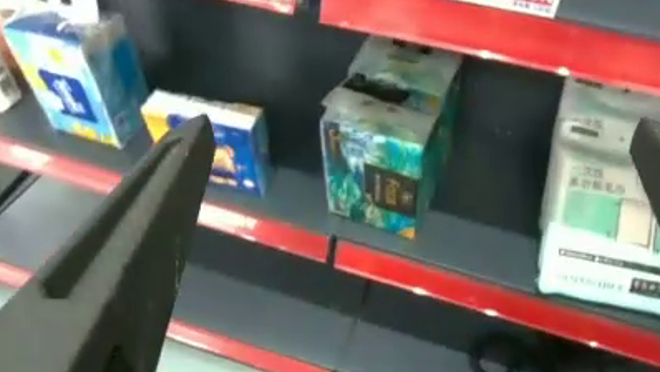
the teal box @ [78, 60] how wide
0.161 metres.
